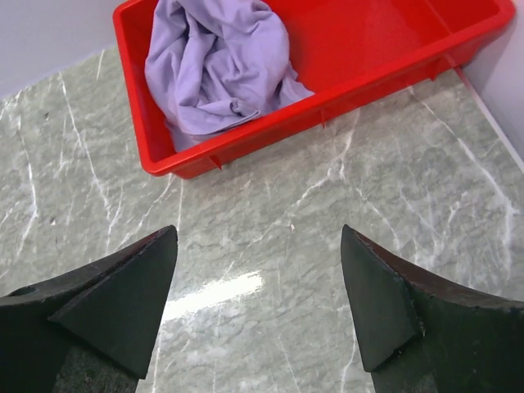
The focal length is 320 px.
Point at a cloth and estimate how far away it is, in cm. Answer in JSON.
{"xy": [219, 71], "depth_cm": 42.8}
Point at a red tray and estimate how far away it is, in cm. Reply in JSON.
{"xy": [359, 51], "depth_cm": 44.1}
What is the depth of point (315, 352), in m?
0.346
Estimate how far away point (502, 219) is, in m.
0.341
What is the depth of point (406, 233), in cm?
36.0
